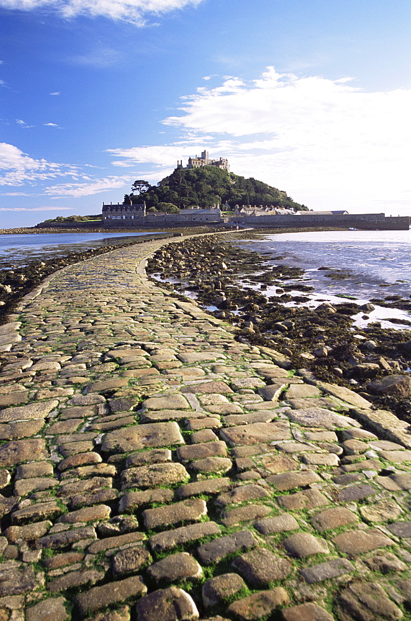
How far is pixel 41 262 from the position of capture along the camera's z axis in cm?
1909

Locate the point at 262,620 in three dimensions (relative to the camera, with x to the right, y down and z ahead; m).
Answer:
(0.23, 1.27, 1.59)

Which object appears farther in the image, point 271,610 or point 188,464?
point 188,464

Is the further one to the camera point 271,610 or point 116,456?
point 116,456

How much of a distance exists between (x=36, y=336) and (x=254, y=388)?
3631 mm

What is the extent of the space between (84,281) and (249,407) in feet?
30.3

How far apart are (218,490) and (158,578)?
69 centimetres

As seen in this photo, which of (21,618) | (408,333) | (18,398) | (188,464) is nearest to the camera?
(21,618)

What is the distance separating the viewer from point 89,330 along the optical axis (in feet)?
20.1

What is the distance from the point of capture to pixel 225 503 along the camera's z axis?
7.47ft

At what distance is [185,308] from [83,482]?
5.73 m

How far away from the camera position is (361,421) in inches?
137

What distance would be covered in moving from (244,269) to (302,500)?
49.8 ft

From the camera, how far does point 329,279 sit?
15.0 metres

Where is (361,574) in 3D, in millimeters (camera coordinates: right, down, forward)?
(726, 1229, 1810)

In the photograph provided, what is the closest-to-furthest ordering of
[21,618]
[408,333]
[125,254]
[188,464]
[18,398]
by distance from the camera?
1. [21,618]
2. [188,464]
3. [18,398]
4. [408,333]
5. [125,254]

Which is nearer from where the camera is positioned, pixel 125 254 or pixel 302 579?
pixel 302 579

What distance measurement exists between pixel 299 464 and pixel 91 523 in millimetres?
1393

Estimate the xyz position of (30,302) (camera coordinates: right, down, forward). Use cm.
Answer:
(-390, -17, 868)

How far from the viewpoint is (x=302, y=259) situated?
22.7 metres

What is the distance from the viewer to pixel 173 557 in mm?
1899

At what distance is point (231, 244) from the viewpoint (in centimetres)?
3466

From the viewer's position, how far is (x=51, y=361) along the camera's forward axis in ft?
15.5
